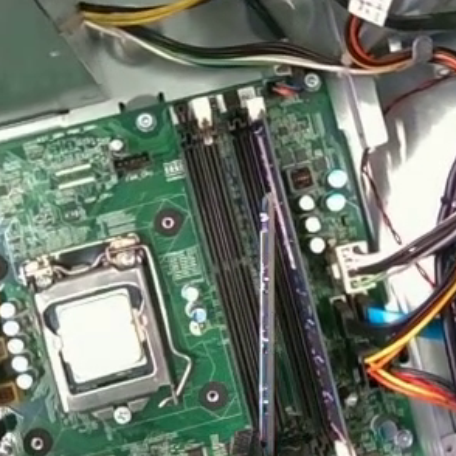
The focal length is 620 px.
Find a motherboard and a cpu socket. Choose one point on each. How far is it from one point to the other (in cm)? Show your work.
Motherboard: pixel (22, 340), depth ≈ 25.2 cm
Cpu socket: pixel (98, 293), depth ≈ 25.2 cm
Difference in the image plane ≈ 3.7 cm
Depth difference = 25.2 − 25.2 = 0.0 cm
Distance = √(difference in the image plane² + depth difference²) = √(3.7² + 0.0²) = 3.7 cm
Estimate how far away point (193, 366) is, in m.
0.258
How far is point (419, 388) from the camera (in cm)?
22.3
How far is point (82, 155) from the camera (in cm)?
26.0
